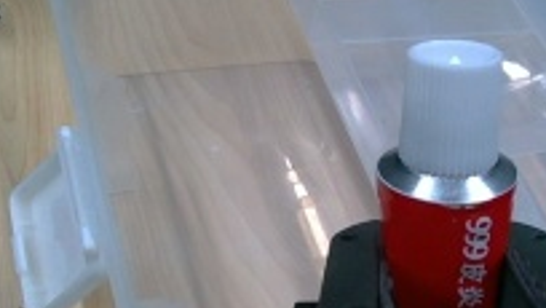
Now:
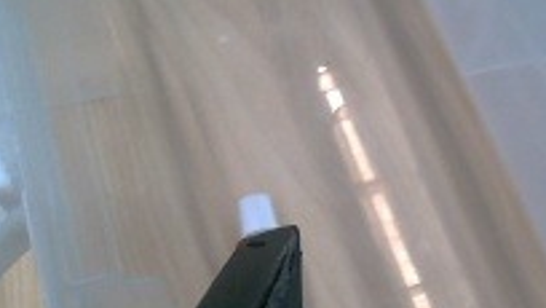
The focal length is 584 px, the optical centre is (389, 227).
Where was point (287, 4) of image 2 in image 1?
[263, 122]
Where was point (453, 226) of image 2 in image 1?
hidden
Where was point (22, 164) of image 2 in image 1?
[101, 234]
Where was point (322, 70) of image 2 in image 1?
[289, 170]
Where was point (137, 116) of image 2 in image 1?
[151, 204]
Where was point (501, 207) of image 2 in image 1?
hidden
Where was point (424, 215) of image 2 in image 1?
hidden
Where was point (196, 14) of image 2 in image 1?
[195, 130]
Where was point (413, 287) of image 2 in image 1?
out of view
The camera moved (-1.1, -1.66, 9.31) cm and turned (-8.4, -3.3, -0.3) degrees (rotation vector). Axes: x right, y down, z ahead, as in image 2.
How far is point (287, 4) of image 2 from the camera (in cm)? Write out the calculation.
Same point in image 1: (263, 122)
Lens distortion: small
With the camera's turn undone = (263, 122) rotated by (8.4, 3.3, 0.3) degrees = (295, 32)
Shift in y = 32 − 4 = 28 px
Pixels from centre = 32 − 227 = -195 px
Depth = (focal length × move down − pixels from centre × move ahead) ÷ shift = (584 × (-1.66) − (-195) × 9.31) ÷ 28 = (-969.44 − (-1815.45)) ÷ 28 = 846.01 ÷ 28 = 30.2 cm
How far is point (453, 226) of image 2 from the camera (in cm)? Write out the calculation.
Same point in image 1: hidden, so can't triangulate
Estimated depth ≈ 27.1 cm
